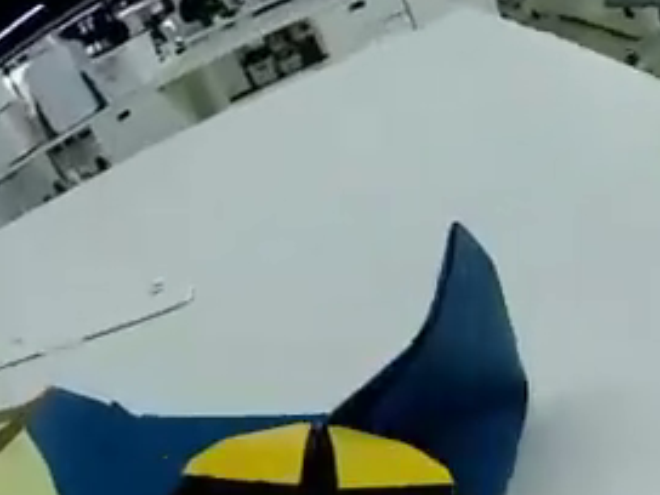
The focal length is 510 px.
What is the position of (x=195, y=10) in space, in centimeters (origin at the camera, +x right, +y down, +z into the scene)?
(-138.2, -240.8, 472.8)

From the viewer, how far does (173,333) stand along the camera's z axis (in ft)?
1.314

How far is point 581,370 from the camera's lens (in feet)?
0.731

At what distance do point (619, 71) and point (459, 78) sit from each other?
21.4 cm

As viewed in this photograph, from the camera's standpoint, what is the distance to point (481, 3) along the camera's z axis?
1.956 meters

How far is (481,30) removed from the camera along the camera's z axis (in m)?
0.753

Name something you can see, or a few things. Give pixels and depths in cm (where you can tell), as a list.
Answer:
- thin pale strip [93,331]: 45.5 cm
- blue sleeve [454,355]

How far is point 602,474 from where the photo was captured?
17.6 centimetres

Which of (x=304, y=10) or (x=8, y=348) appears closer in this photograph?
(x=8, y=348)

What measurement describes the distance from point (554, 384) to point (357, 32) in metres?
2.049

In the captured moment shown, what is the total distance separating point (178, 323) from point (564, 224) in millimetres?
304

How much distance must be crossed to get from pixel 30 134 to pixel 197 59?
3.008 feet

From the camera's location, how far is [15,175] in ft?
8.237

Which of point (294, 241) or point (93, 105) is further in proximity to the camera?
point (93, 105)

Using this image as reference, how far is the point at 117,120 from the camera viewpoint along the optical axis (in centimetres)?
210.2

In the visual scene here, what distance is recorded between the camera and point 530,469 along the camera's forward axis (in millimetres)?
195

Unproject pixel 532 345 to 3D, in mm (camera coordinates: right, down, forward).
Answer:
(105, 53, 250)

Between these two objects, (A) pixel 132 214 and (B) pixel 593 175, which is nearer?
(B) pixel 593 175
